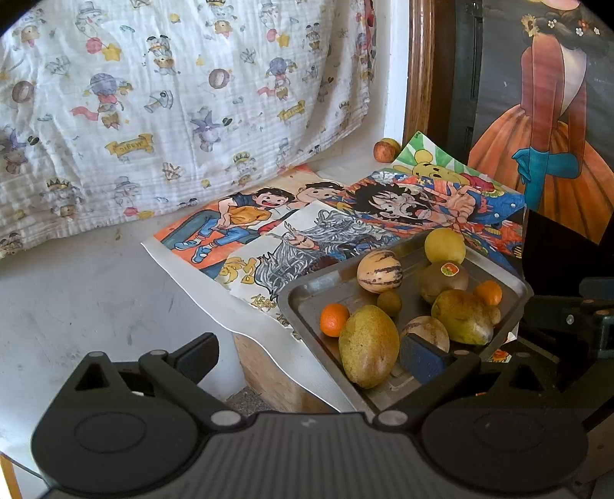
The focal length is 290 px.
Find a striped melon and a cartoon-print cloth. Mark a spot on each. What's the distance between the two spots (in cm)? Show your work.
Striped melon: at (380, 272), depth: about 30.5 cm
Cartoon-print cloth: at (135, 109), depth: about 30.3 cm
Offset in the image plane: about 39.8 cm
Depth offset = 30.5 - 30.3 = 0.2 cm
Distance = sqrt(offset in the image plane^2 + depth offset^2) = sqrt(39.8^2 + 0.2^2) = 39.8 cm
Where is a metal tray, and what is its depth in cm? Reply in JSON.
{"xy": [303, 298], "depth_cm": 32.3}
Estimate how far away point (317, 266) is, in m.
0.363
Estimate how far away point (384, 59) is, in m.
0.664
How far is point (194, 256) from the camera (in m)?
0.391
